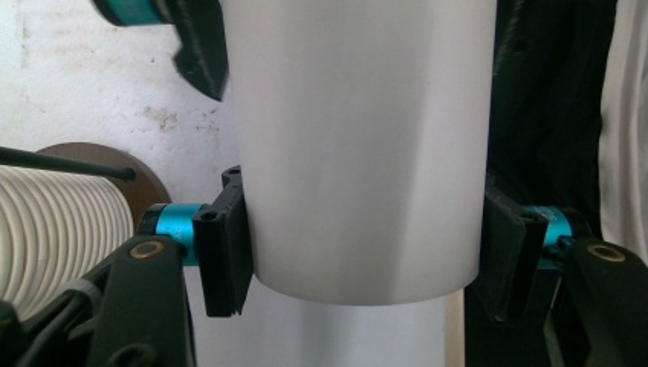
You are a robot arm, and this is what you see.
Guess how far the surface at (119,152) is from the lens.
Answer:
19.3 centimetres.
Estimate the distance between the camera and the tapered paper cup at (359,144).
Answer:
Somewhere near 6.6 centimetres.
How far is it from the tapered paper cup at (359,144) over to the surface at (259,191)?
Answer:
Around 2.7 centimetres.
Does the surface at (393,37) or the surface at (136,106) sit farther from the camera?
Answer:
Probably the surface at (136,106).
